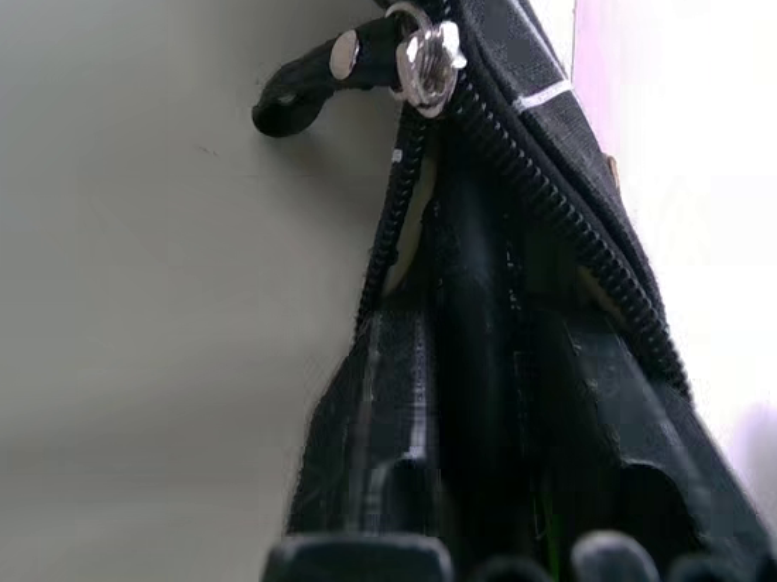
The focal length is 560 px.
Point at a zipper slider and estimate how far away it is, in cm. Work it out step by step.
Position in the image: (431, 60)
Edge pixels: (424, 11), (431, 118)
Size in pixels = sqrt((431 - 424)^2 + (118 - 11)^2) = 107 px
True size ≈ 1.3 cm
Depth = focal length * true size / size in pixels = 560 * 1.3 / 107 = 6.8 cm
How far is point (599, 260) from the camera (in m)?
0.07
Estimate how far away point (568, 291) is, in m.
0.08
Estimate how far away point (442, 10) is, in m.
0.07
